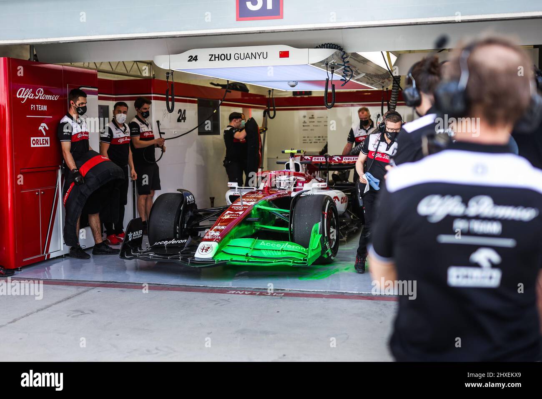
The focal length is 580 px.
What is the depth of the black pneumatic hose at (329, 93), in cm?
627.9
